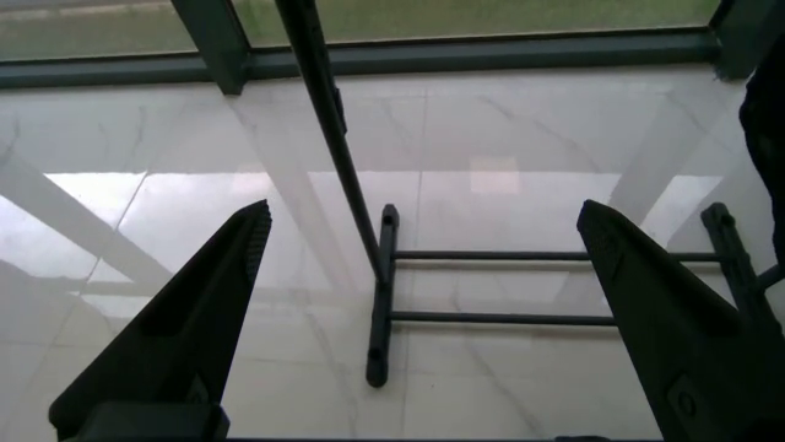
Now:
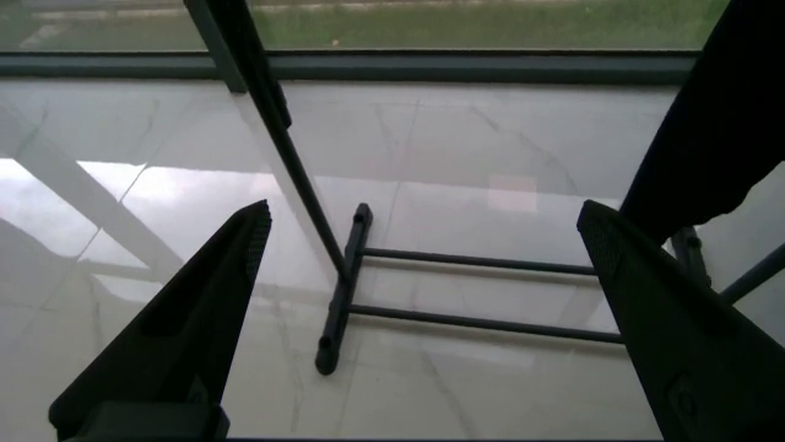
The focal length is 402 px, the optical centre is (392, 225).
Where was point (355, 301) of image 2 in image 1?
[395, 307]
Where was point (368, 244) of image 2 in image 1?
[400, 247]
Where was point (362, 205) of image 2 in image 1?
[388, 206]
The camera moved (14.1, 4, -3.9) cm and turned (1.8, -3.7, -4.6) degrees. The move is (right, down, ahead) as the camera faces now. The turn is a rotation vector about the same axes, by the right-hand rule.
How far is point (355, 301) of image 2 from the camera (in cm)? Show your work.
Match in image 1: (395, 307)
Lens distortion: small
With the camera's turn undone = (395, 307) rotated by (-1.8, 3.7, 4.6) degrees = (414, 321)
Parallax in x = 414 − 355 = 59 px
Pixels from centre = 414 − 392 = 22 px
Depth = (focal length × move right − pixels from centre × move ahead) / parallax = (402 × 14.1 − 22 × (-3.9)) / 59 = (5668.2 − (-85.8)) / 59 = 5754 / 59 = 97.5 cm
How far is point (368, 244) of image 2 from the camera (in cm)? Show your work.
Match in image 1: (400, 247)
Lens distortion: small
With the camera's turn undone = (400, 247) rotated by (-1.8, 3.7, 4.6) degrees = (424, 261)
Parallax in x = 424 − 368 = 56 px
Pixels from centre = 424 − 392 = 32 px
Depth = (focal length × move right − pixels from centre × move ahead) / parallax = (402 × 14.1 − 32 × (-3.9)) / 56 = (5668.2 − (-124.8)) / 56 = 5793 / 56 = 103.4 cm
